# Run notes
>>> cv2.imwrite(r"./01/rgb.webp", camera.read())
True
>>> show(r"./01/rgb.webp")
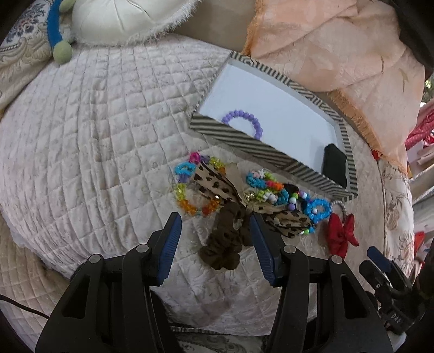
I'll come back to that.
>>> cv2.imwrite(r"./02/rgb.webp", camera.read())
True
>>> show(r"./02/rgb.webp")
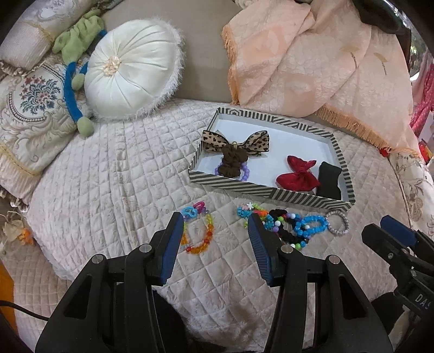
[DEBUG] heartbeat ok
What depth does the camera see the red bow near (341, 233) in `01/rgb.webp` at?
Roughly 20.5 cm from the viewpoint.
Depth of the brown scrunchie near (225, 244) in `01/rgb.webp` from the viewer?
Around 15.1 cm.
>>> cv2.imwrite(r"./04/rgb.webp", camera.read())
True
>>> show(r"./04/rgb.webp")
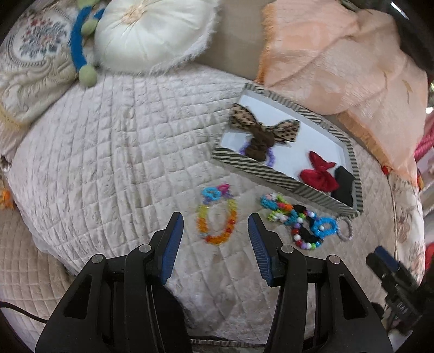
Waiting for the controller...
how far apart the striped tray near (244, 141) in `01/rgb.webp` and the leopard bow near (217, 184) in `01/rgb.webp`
Straight line: 7.5 cm.
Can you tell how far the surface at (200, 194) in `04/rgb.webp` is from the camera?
Maybe 23.5 cm.
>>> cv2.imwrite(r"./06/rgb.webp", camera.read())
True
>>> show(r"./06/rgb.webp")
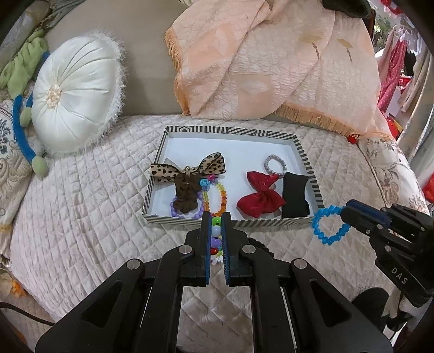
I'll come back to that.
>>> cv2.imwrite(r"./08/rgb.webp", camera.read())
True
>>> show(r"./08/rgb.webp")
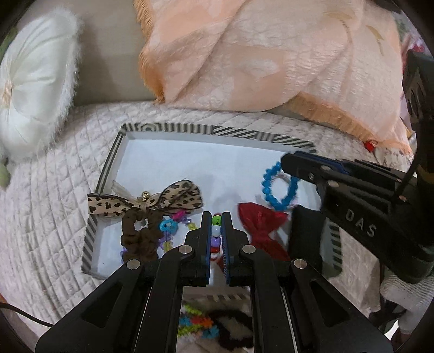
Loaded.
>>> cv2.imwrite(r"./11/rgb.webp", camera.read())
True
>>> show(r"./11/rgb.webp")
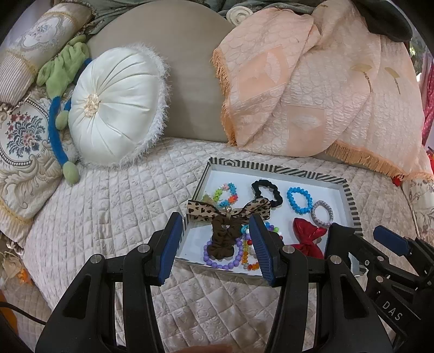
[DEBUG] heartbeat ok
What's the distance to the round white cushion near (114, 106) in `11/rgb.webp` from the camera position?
The round white cushion near (114, 106) in `11/rgb.webp` sits about 34.1 cm away.
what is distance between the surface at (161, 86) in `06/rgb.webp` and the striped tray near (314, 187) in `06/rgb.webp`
Roughly 49.4 cm.
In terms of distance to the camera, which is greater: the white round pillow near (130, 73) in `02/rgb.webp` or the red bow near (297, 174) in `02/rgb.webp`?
It would be the white round pillow.
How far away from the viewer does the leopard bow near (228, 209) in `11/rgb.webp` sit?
The leopard bow near (228, 209) in `11/rgb.webp` sits about 29.9 cm away.
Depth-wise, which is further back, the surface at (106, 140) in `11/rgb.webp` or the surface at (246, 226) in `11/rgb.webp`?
The surface at (106, 140) in `11/rgb.webp`.
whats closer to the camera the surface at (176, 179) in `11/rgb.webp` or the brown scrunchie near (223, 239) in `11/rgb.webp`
The brown scrunchie near (223, 239) in `11/rgb.webp` is nearer the lens.
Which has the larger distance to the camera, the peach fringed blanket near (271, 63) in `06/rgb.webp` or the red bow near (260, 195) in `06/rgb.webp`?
The peach fringed blanket, I'd say.
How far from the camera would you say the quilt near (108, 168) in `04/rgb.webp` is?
Estimated at 22.4 cm.
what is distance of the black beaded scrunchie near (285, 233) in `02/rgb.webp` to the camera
Around 23.5 cm.
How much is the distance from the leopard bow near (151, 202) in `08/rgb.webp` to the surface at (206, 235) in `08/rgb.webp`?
Around 12.1 cm.
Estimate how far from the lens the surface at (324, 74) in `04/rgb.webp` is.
Close to 33.7 cm.
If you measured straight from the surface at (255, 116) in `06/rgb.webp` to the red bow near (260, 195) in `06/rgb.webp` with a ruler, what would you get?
I'd say 27.2 cm.
